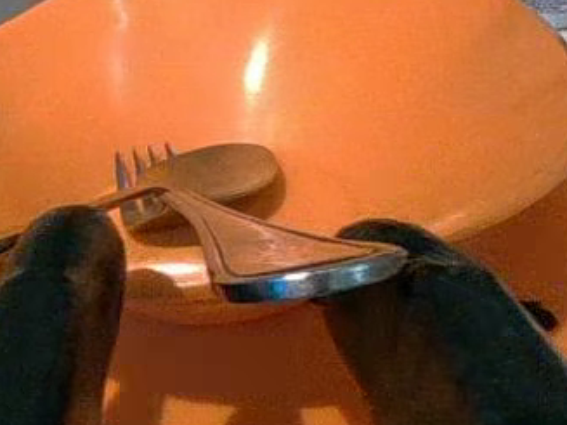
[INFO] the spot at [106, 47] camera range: 10 in
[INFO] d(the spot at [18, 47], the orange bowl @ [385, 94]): 5 in
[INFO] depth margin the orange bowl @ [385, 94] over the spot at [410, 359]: 5 in
